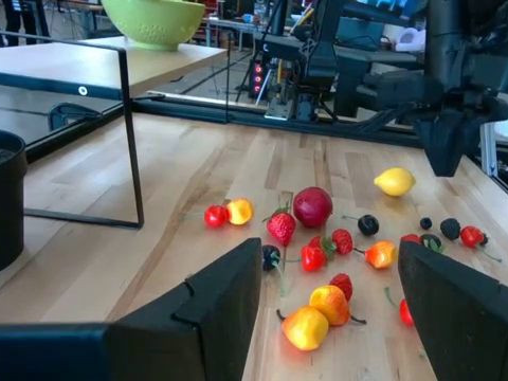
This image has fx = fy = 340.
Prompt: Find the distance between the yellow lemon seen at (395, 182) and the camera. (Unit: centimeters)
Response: 51.8

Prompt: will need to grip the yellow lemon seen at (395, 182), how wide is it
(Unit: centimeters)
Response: 4.7

